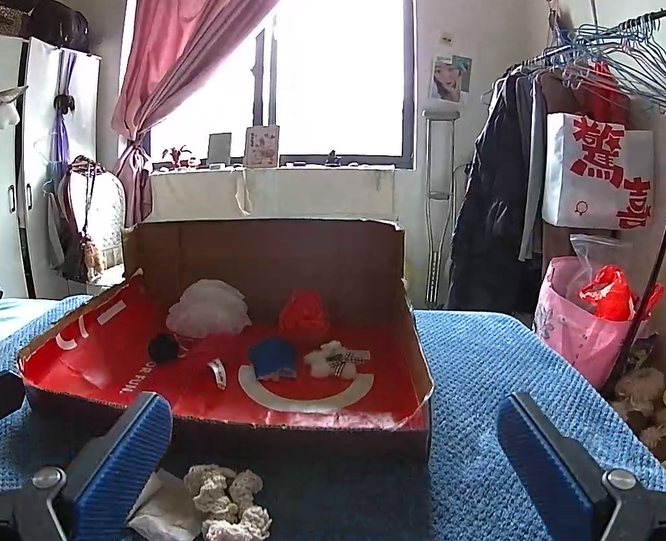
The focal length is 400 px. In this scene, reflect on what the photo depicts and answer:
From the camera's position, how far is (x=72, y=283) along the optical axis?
70.21 inches

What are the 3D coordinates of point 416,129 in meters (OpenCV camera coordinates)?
(0.424, -0.725, 1.905)

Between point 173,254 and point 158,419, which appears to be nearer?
point 158,419

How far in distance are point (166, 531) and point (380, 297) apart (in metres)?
0.370

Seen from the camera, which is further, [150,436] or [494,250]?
[494,250]

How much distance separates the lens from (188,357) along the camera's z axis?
1.356 feet

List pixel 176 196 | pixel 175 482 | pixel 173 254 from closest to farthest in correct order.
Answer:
pixel 175 482
pixel 173 254
pixel 176 196

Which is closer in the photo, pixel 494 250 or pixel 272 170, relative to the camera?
pixel 494 250

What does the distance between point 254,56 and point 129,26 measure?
0.859m

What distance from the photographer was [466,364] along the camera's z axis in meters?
0.411

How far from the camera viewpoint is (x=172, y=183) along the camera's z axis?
2064 millimetres

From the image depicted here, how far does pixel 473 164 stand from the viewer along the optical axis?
4.017 feet

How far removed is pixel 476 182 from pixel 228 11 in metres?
1.588

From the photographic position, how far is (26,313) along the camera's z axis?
1.744 ft

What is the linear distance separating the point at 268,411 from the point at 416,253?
1765 millimetres

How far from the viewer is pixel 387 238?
474mm

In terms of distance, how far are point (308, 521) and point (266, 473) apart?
0.054 meters

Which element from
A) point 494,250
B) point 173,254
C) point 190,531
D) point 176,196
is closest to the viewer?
point 190,531

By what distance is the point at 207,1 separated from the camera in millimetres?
1731

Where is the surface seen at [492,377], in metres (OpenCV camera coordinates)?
(0.168, 0.112, 0.384)

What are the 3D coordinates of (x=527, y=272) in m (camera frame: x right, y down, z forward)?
(0.628, 0.002, 1.174)

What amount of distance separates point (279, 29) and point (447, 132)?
109.5 cm

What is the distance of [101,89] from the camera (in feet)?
6.259
